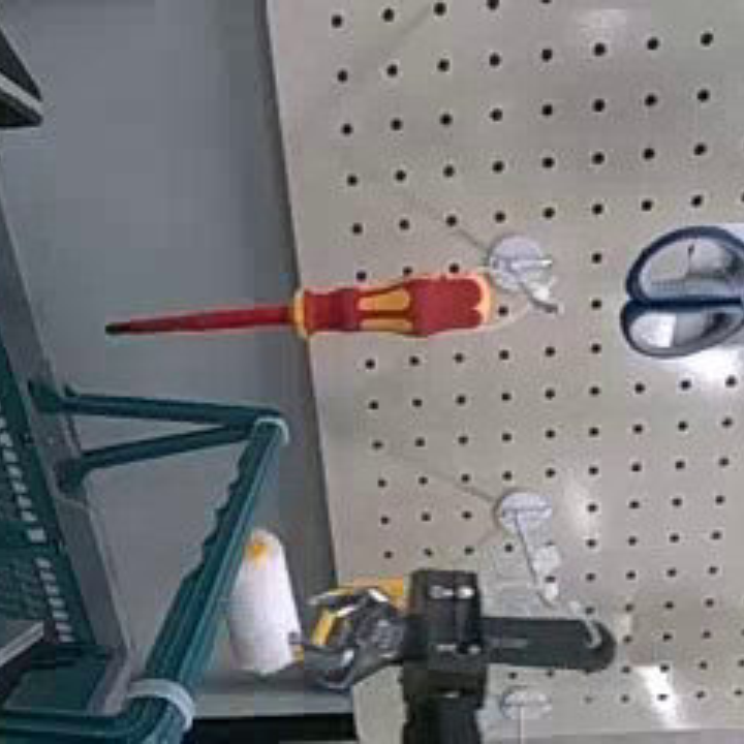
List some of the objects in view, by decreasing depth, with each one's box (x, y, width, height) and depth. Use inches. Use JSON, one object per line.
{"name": "metal pegboard hook", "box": [499, 685, 53, 59], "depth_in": 20.7}
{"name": "metal pegboard hook", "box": [496, 490, 59, 111], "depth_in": 18.4}
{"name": "metal pegboard hook", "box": [487, 236, 74, 77], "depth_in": 16.2}
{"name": "white paint roller", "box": [229, 530, 72, 146], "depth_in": 15.2}
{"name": "red yellow screwdriver", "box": [105, 273, 388, 65], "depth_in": 13.1}

